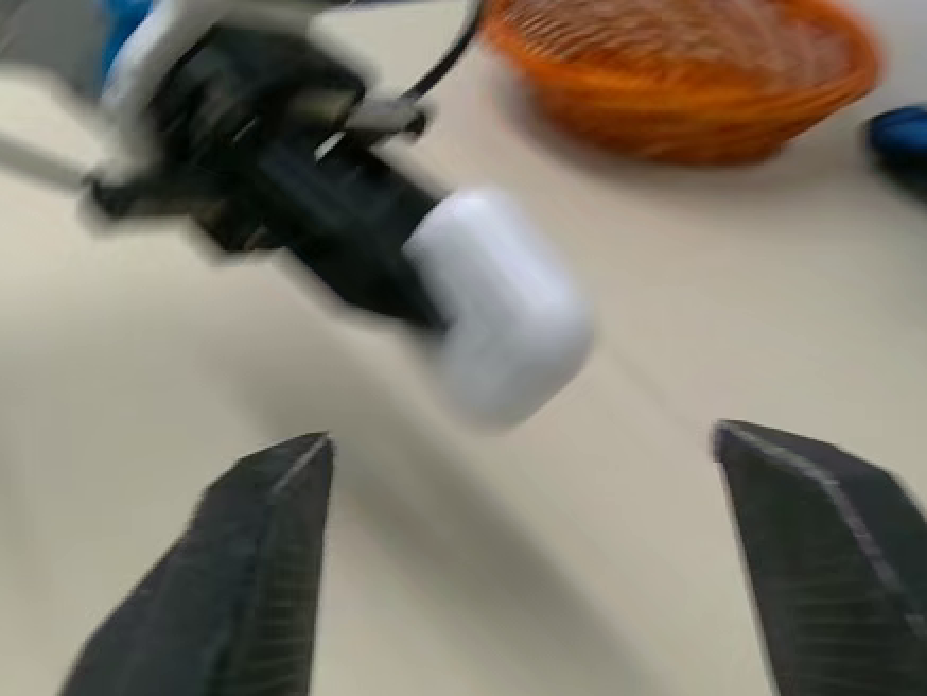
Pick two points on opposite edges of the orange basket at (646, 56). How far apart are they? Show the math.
Actual size ≈ 25.1 cm
Edges: (487, 38), (875, 83)
Size in the image = √((875 − 487)² + (83 − 38)²) = 391 px
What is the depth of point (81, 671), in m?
0.06
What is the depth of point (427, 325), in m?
0.21
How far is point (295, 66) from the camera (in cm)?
23.3
